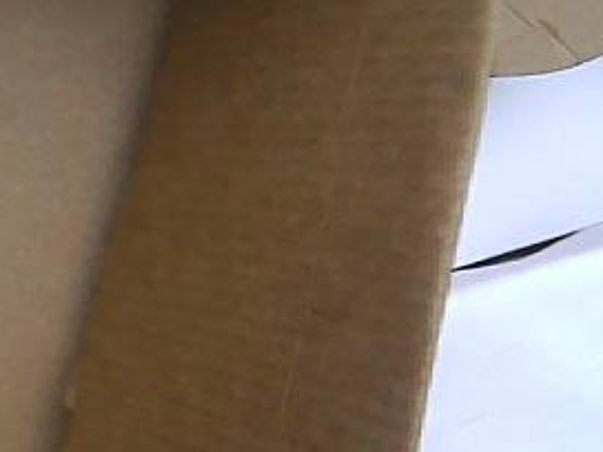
Question: Taking 9.4 inches as the threshold, is pixel x=524, y=85 beyond it from the camera?
Answer: Yes

Question: Taking 7 inches as the threshold, is pixel x=58, y=127 beyond it from the camera?
Answer: Yes

Question: Taking 30 inches as the threshold, is pixel x=484, y=302 beyond it from the camera?
Answer: No

Question: Taking 3 inches as the threshold, is pixel x=435, y=178 beyond it from the camera?
Answer: Yes

Question: Taking 14 inches as the threshold, is pixel x=510, y=388 beyond it from the camera?
Answer: Yes

